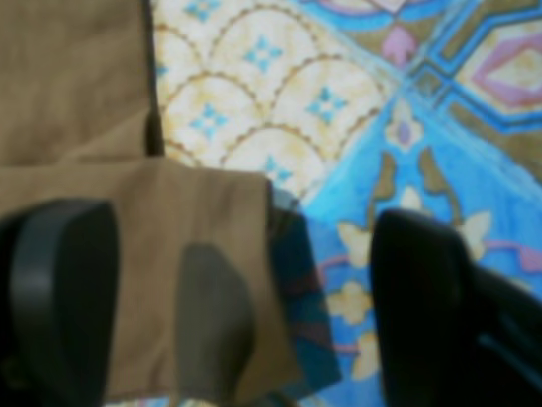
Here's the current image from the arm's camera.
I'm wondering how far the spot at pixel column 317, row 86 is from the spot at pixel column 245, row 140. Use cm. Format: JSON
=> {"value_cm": 2.8}
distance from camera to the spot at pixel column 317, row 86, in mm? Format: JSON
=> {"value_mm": 180}
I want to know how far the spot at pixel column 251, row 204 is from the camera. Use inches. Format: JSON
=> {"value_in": 6.6}
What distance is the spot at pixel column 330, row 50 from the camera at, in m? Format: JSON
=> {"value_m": 0.181}
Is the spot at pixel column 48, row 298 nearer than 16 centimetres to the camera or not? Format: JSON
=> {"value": true}
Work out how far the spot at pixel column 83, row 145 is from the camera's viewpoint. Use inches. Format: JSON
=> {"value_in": 7.3}
